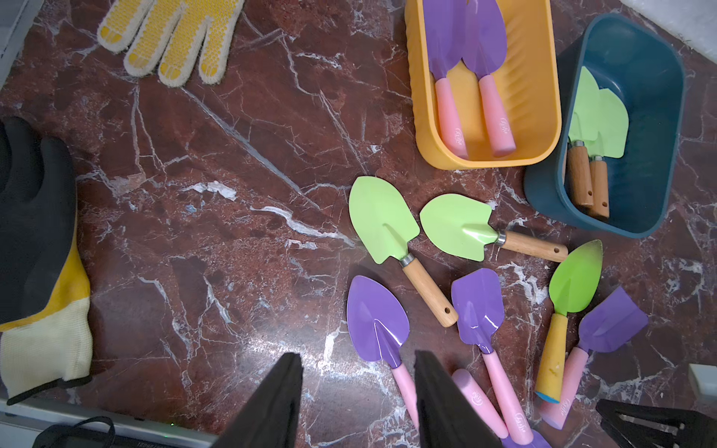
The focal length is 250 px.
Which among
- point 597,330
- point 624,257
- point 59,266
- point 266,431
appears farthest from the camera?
point 624,257

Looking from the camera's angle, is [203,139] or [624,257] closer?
[203,139]

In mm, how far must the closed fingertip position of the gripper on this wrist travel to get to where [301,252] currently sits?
208

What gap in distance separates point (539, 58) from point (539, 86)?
0.096ft

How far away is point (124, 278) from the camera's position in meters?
0.259

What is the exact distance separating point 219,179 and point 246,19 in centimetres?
17.8

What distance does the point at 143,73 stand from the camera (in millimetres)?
262

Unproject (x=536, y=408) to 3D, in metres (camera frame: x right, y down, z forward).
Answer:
(0.246, 0.238, 0.342)

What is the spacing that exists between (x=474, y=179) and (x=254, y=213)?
28.4cm

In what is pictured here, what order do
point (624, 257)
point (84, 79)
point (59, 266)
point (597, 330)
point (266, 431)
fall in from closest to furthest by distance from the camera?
point (266, 431)
point (59, 266)
point (84, 79)
point (597, 330)
point (624, 257)

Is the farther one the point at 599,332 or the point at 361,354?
the point at 599,332

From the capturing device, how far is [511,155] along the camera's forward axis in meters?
0.313

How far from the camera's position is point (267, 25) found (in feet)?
0.967

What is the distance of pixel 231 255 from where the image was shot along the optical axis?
0.278 meters

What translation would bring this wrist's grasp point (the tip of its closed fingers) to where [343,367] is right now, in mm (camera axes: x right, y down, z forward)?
(-16, 109, 201)

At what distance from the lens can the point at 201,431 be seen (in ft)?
0.875

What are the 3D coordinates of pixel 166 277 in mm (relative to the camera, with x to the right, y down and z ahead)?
(-202, 55, 266)

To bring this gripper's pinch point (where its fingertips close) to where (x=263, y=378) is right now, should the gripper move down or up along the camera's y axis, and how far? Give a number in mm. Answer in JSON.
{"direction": "down", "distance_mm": 112}

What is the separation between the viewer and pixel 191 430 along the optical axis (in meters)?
0.265

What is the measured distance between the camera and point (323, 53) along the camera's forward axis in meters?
0.306

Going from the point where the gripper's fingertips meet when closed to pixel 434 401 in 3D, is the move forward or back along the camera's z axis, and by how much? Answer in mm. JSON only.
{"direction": "back", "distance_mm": 24}

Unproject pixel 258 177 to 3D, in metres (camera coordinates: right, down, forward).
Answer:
(-0.112, -0.048, 0.287)

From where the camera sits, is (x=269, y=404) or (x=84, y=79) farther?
(x=84, y=79)

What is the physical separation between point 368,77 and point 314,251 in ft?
0.701

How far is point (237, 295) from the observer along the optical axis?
278 mm

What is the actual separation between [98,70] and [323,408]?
0.421m

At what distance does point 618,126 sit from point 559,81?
13.9cm
